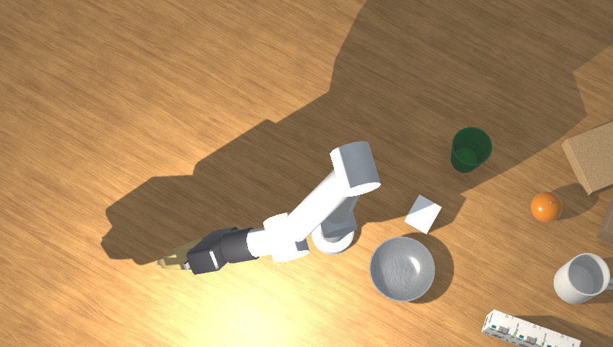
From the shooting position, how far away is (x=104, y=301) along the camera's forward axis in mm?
2239

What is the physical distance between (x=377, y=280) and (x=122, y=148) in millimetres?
626

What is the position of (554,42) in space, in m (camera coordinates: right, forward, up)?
(0.563, 2.412, 0.298)

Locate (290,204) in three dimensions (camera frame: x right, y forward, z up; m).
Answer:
(-0.034, 2.301, -0.068)

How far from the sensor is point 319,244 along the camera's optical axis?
224.3cm

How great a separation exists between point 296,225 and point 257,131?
49.4 centimetres

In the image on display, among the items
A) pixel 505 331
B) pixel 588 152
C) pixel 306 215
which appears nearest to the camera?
pixel 306 215

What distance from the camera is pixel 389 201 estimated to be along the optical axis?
230.7 cm

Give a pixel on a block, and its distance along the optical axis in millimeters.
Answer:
[423,214], 2244 millimeters

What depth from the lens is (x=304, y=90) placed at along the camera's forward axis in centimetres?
237.3

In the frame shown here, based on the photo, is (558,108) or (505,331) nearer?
(505,331)

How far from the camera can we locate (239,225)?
228.7 centimetres

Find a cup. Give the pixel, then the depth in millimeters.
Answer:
[470, 149], 2337 millimeters

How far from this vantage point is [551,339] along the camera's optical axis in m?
2.14

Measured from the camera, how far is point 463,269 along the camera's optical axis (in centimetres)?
226.9

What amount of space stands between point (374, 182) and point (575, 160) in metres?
0.70

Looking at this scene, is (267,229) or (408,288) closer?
(267,229)

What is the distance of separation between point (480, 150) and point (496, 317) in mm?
374

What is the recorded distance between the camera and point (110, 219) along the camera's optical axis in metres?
2.29
